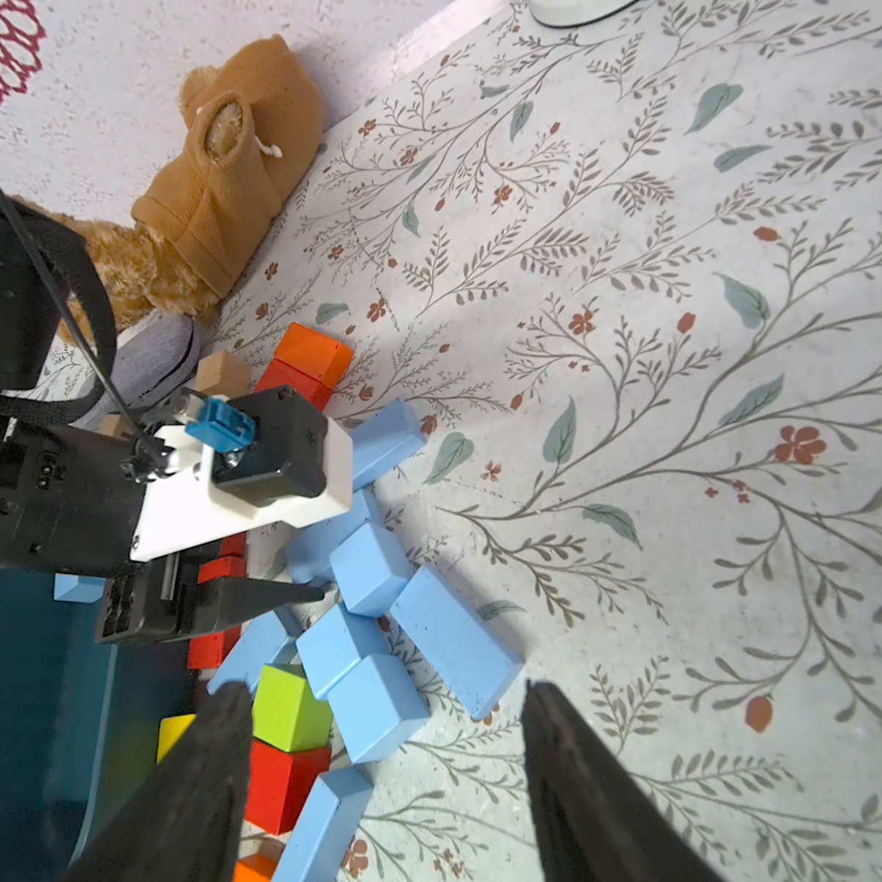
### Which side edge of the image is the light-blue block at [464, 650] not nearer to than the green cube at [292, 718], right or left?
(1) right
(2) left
2

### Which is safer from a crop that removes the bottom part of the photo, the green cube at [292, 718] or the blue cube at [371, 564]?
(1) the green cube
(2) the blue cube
2

